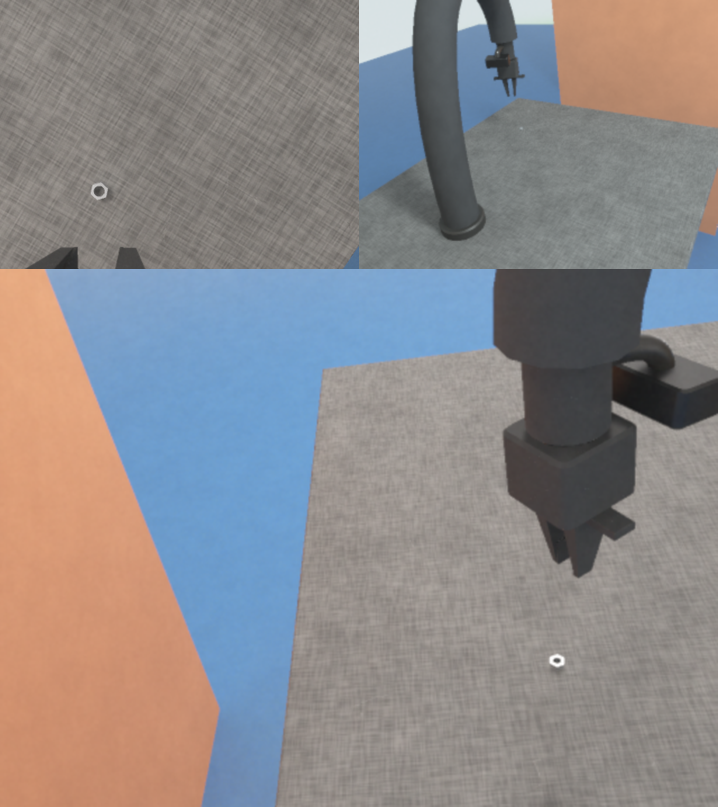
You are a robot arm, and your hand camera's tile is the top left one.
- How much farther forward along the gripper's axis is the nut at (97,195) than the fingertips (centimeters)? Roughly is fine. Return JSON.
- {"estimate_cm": 10}
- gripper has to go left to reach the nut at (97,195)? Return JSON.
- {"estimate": true}
